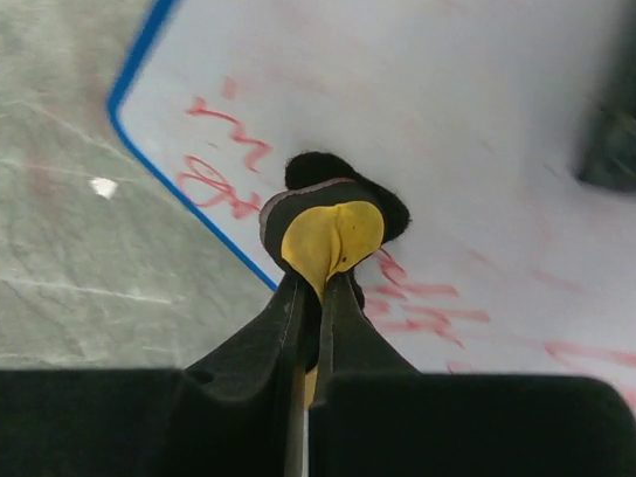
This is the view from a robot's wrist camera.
**Question:** Looking at this photo, what's the depth of the surface at x=476, y=298?
(1) 34 centimeters (2) 15 centimeters
**Answer:** 2

**Question:** From the camera, how far is the surface at x=420, y=325?
(1) 17 centimeters (2) 29 centimeters (3) 50 centimeters
**Answer:** 1

**Question:** Estimate the real-world distance between the surface at x=607, y=173 and the surface at x=167, y=319.
(1) 10 centimeters (2) 39 centimeters (3) 20 centimeters (4) 5 centimeters
**Answer:** 3

**Question:** As seen in the photo, which lies farther from the camera: the surface at x=607, y=173 or the surface at x=130, y=8?
(1) the surface at x=130, y=8 (2) the surface at x=607, y=173
**Answer:** 1

**Question:** distance camera the surface at x=26, y=101
(1) 34 centimeters (2) 55 centimeters (3) 20 centimeters
**Answer:** 3

**Question:** Tell me how far into the scene the surface at x=90, y=60 sits, measured from the camera.
(1) 20 centimeters (2) 5 centimeters (3) 10 centimeters (4) 42 centimeters
**Answer:** 1

**Question:** From where this photo was taken, how far away is the surface at x=167, y=319?
(1) 24 centimeters (2) 52 centimeters (3) 35 centimeters (4) 76 centimeters
**Answer:** 1

